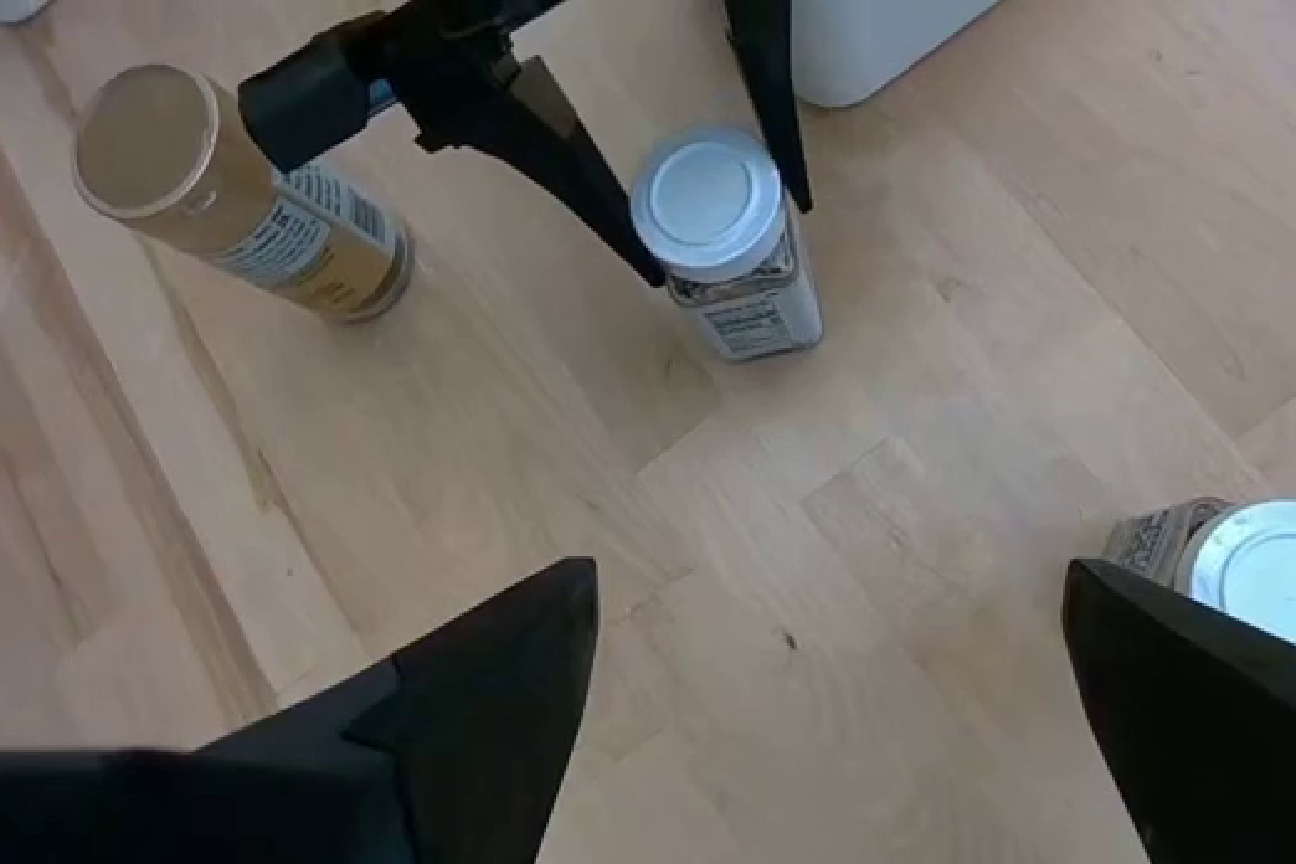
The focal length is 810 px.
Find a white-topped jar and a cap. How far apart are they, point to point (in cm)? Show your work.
White-topped jar: pixel (716, 227), depth ≈ 22.5 cm
Cap: pixel (1284, 567), depth ≈ 18.5 cm
Gap in the image plane ≈ 16.1 cm
Depth gap = 22.5 − 18.5 = 4.0 cm
Straight-line distance = √(gap in the image plane² + depth gap²) = √(16.1² + 4.0²) = 16.6 cm
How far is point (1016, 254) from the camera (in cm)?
31.5
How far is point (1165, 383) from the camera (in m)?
0.296
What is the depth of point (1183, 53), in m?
0.315
